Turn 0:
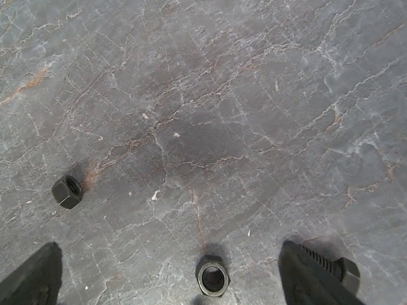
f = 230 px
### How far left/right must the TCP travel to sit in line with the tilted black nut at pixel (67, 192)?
I'd say 7.2cm left.

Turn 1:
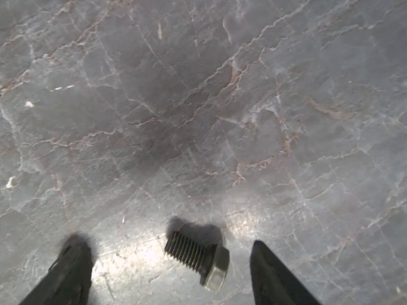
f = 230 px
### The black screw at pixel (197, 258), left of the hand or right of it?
Looks like right.

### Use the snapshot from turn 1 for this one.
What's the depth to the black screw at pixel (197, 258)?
Around 12.6cm.

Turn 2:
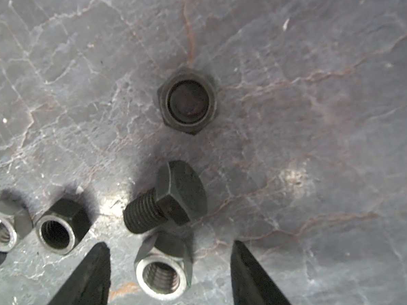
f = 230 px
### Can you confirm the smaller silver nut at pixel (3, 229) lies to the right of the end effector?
no

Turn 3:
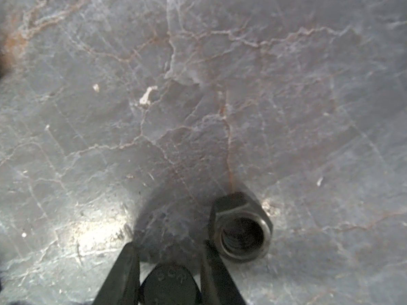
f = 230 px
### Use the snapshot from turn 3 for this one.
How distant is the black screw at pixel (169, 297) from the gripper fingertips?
Distance is 1.2cm.

